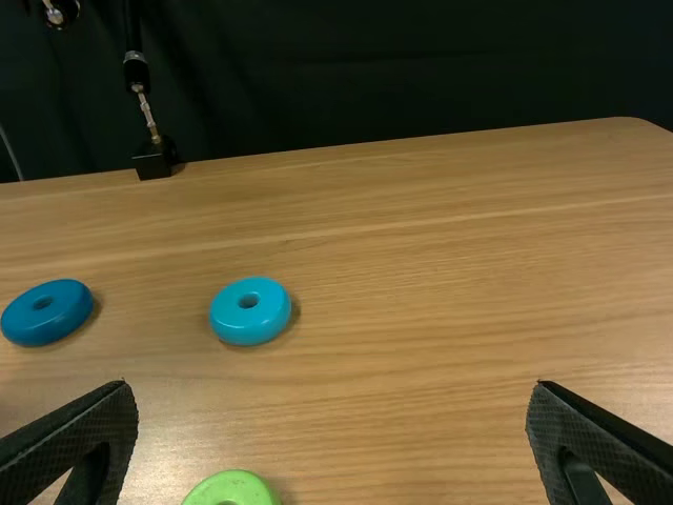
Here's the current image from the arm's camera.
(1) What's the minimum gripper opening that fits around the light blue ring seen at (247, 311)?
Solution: roughly 6.0 cm
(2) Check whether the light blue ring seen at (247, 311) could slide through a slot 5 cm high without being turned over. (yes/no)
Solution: yes
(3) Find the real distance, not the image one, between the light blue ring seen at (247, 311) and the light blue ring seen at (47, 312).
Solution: roughly 17.0 cm
